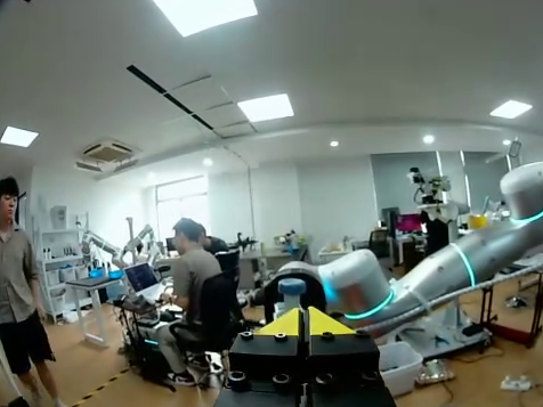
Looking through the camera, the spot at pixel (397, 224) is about 4.4 m away.
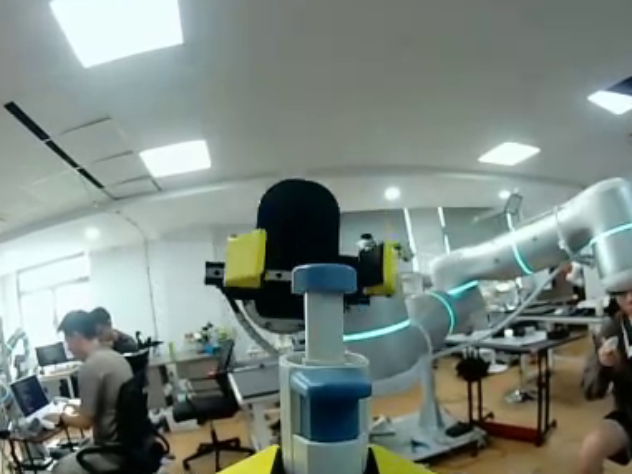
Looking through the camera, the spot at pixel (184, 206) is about 4.1 m away.
